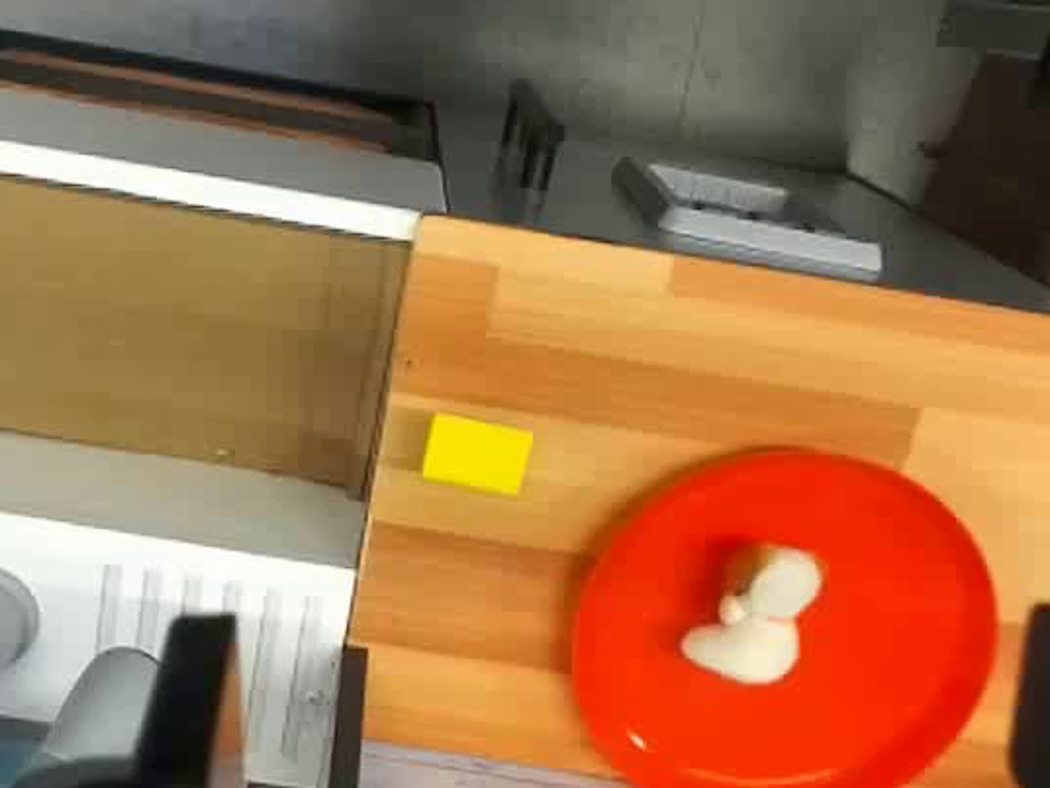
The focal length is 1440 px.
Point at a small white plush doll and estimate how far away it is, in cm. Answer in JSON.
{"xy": [745, 645], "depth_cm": 63.7}
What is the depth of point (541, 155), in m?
0.833
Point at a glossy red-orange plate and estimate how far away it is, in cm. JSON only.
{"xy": [778, 753], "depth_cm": 67.0}
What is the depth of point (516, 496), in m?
0.638
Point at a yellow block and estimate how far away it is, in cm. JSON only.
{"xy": [475, 449], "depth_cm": 62.2}
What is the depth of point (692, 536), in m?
0.636
